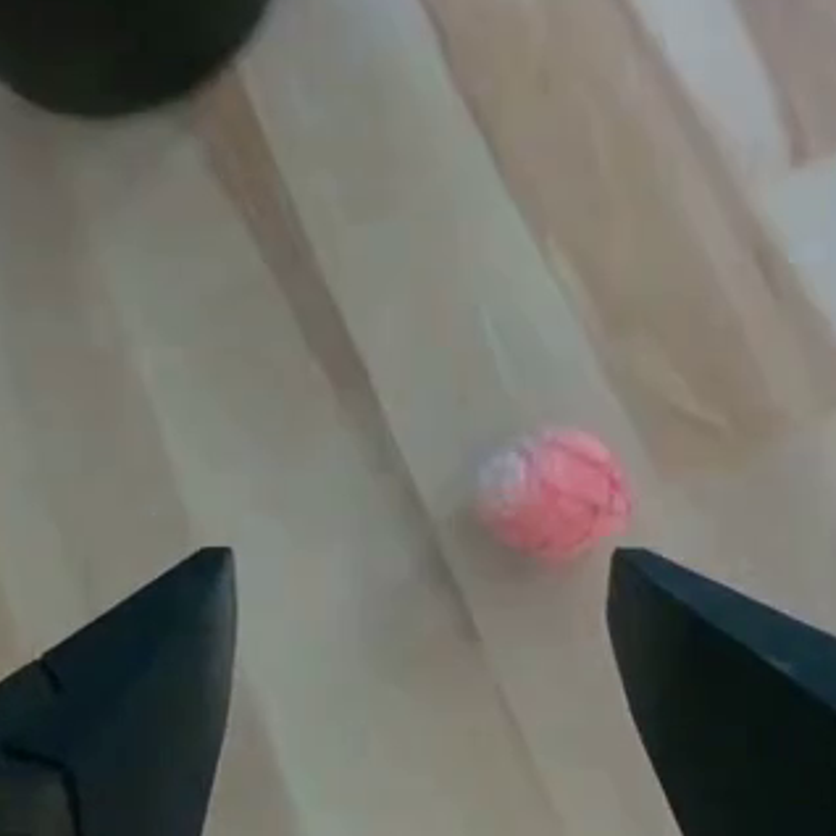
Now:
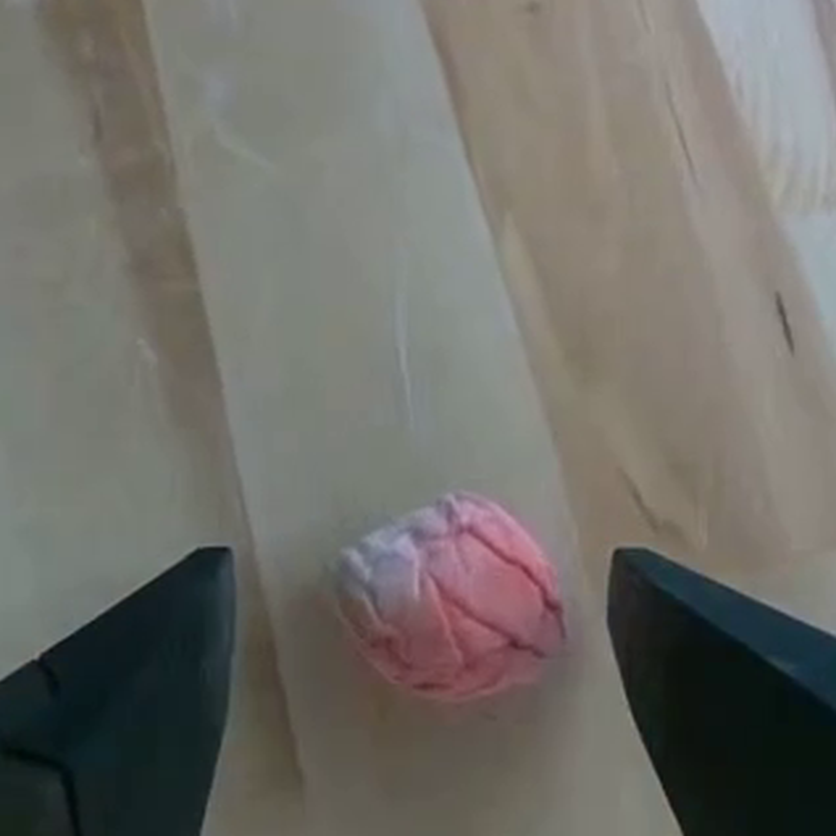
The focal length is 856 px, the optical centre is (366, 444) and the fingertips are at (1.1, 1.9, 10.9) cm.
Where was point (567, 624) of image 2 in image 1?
[627, 493]
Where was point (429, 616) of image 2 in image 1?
[538, 501]
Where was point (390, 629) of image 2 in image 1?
[513, 513]
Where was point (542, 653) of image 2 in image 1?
[615, 512]
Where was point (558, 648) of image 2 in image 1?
[625, 508]
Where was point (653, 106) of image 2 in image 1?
[644, 139]
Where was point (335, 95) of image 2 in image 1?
[409, 175]
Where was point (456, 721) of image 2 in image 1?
[566, 567]
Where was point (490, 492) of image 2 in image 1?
[568, 419]
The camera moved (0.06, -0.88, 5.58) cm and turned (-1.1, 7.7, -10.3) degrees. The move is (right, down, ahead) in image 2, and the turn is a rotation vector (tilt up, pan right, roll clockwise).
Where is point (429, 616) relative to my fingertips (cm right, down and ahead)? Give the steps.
Same point in image 1: (538, 501)
Lens distortion: small
Without the rotation = (538, 501) rotated by (1.1, -7.7, 10.3) degrees = (410, 503)
Parallax in y = 503 - 616 = -113 px
Pixels from centre = 503 - 444 = 59 px
Depth = (focal length * move down - pixels from centre * move ahead) / parallax = (856 * (-0.88) - 59 * 5.58) / (-113) = (-753.28 - 329.22) / (-113) = -1082.5 / (-113) = 9.6 cm
Right of the camera = (x - centre x) * depth / focal length = (429 - 366) * 9.6 / 856 = 0.7 cm
Down from the camera = (y - centre y) * depth / focal length = (616 - 444) * 9.6 / 856 = 1.9 cm
Offset = (right, down, depth) - fingertips = (0.7, 1.9, 9.6) - (1.1, 1.9, 10.9) = (-0.4, 0.0, -1.3) cm
Is that point where the fingertips would close? yes
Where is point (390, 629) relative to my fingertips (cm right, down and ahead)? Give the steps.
Same point in image 1: (513, 513)
Lens distortion: small
Without the rotation = (513, 513) rotated by (1.1, -7.7, 10.3) degrees = (384, 510)
Parallax in y = 510 - 629 = -119 px
Pixels from centre = 510 - 444 = 66 px
Depth = (focal length * move down - pixels from centre * move ahead) / parallax = (856 * (-0.88) - 66 * 5.58) / (-119) = (-753.28 - 368.28) / (-119) = -1121.56 / (-119) = 9.4 cm
Right of the camera = (x - centre x) * depth / focal length = (390 - 366) * 9.4 / 856 = 0.3 cm
Down from the camera = (y - centre y) * depth / focal length = (629 - 444) * 9.4 / 856 = 2.0 cm
Offset = (right, down, depth) - fingertips = (0.3, 2.0, 9.4) - (1.1, 1.9, 10.9) = (-0.8, 0.1, -1.5) cm
Is that point where the fingertips would close? yes
